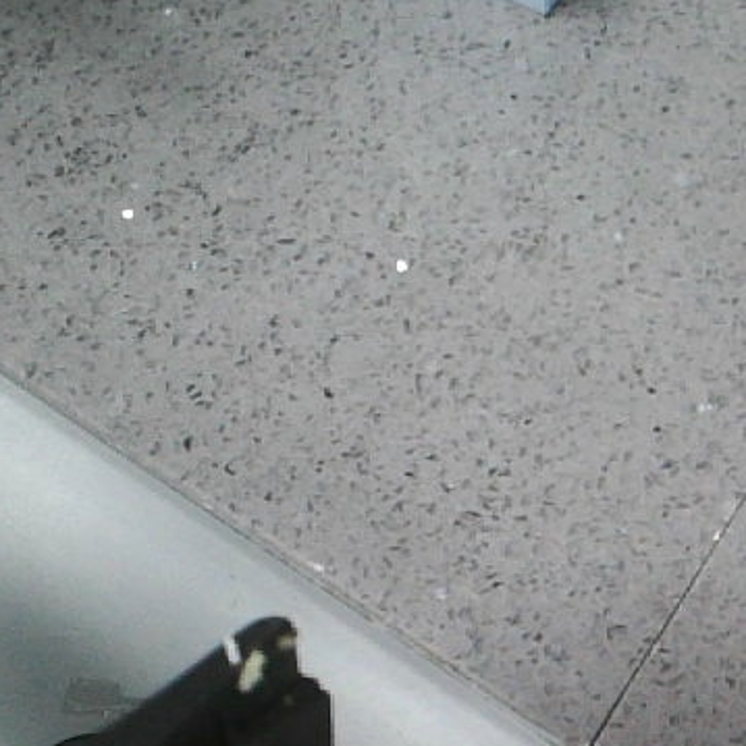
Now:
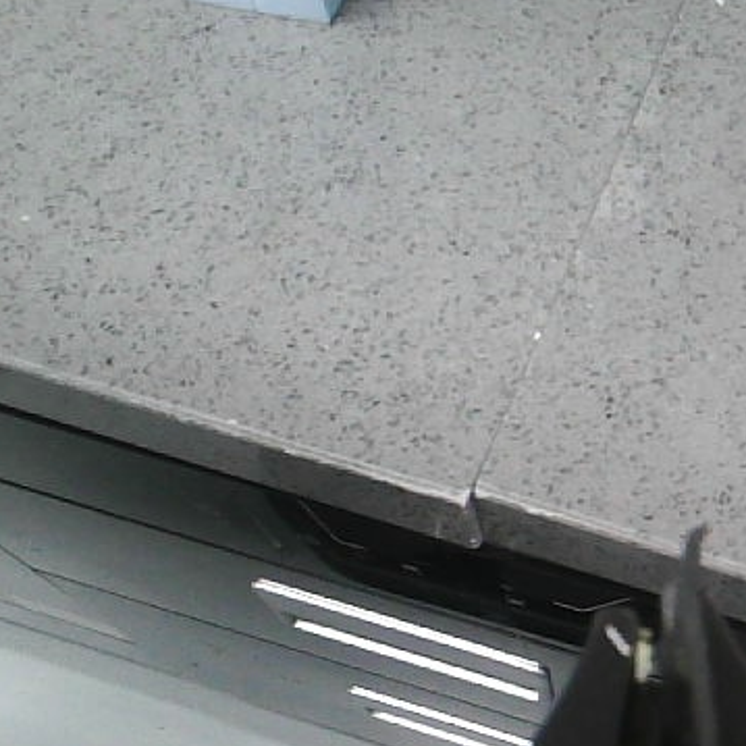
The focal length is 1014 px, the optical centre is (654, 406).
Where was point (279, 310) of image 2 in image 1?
[405, 419]
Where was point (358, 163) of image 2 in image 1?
[543, 227]
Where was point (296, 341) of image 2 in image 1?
[417, 469]
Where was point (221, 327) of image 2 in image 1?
[330, 426]
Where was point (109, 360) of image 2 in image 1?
[187, 441]
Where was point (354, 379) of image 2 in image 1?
[477, 542]
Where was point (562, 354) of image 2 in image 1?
[744, 571]
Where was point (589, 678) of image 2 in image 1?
on the gripper
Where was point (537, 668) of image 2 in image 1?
out of view
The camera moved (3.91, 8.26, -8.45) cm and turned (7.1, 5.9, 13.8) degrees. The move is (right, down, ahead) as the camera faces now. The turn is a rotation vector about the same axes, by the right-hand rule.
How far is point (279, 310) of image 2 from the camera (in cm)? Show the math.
Match in image 1: (405, 419)
Lens distortion: small
With the camera's turn undone = (405, 419) rotated by (-7.1, -5.9, -13.8) degrees = (314, 622)
Parallax in y = 622 - 310 = 312 px
Pixels from centre = 622 - 406 = 216 px
Depth = (focal length * move down - pixels from centre * move ahead) / parallax = (1014 * 8.26 - 216 * (-8.45)) / 312 = (8375.64 - (-1825.2)) / 312 = 10200.84 / 312 = 32.7 cm
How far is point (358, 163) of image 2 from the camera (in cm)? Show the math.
Match in image 1: (543, 227)
Lens distortion: small
With the camera's turn undone = (543, 227) rotated by (-7.1, -5.9, -13.8) degrees = (414, 396)
Parallax in y = 396 - 163 = 233 px
Pixels from centre = 396 - 406 = -10 px
Depth = (focal length * move down - pixels from centre * move ahead) / parallax = (1014 * 8.26 - (-10) * (-8.45)) / 233 = (8375.64 - 84.5) / 233 = 8291.14 / 233 = 35.6 cm
